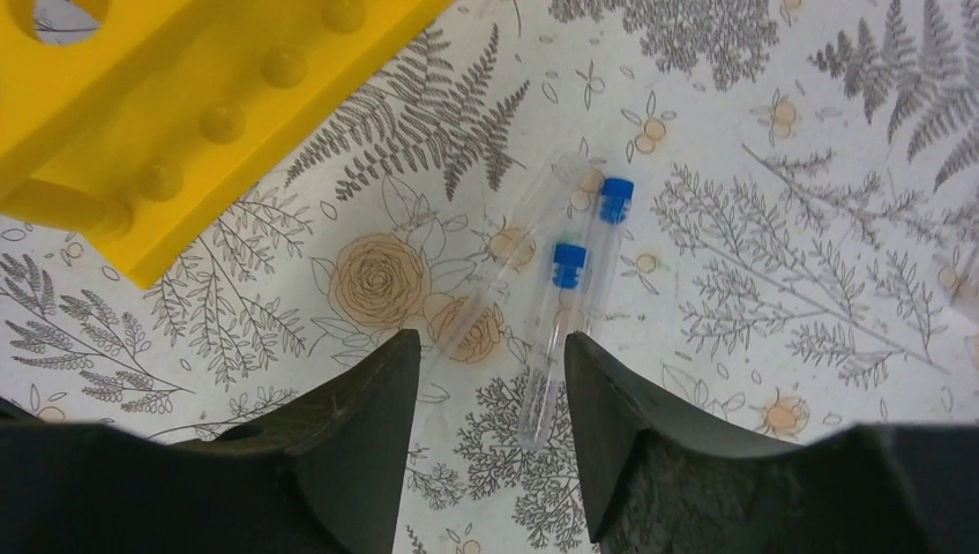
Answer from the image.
Is the gripper going to be short of the blue lid @ (569,253) even after moving 4 cm in the direction it points?

yes

How far left or right should I steer the arm to line up with the blue lid @ (569,253)? I need it in centimetres. Number only. Use signs: + is left.

-3.1

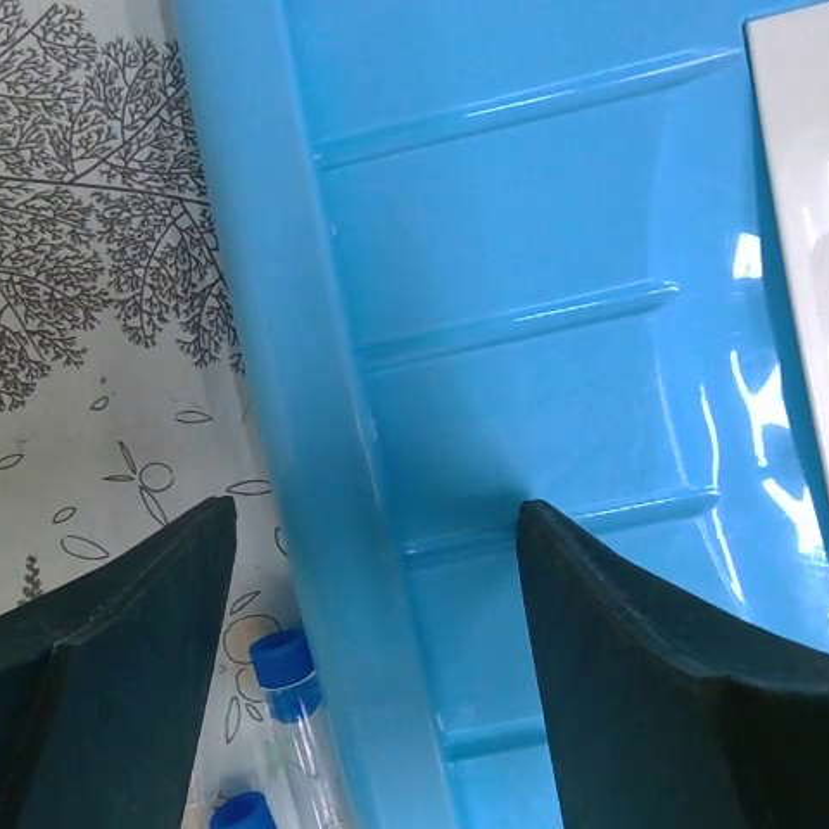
How far left or right should I steer the arm to line up with the blue lid @ (280,651)? I need it in centimetres. Number only. Count left as positive.

2.1

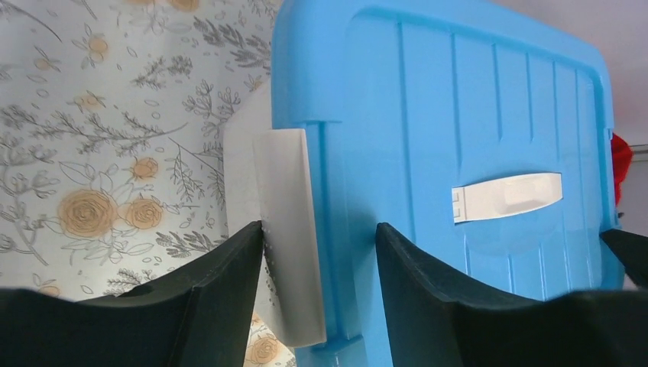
How far left or right should I steer the arm to line up with the blue lid? I need it in centimetres. Number only. Count left as positive.

-7.1

